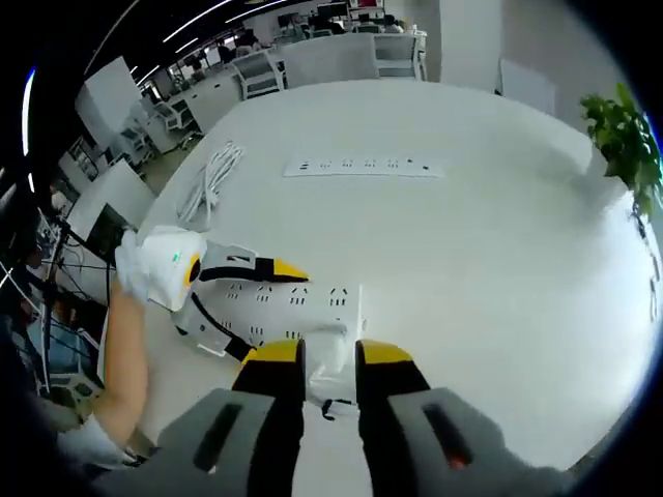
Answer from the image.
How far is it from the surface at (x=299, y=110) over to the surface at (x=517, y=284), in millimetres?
Somewhere around 698 millimetres.

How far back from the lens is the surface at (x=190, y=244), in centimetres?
About 15.3 centimetres.

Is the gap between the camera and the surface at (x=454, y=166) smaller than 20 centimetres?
no

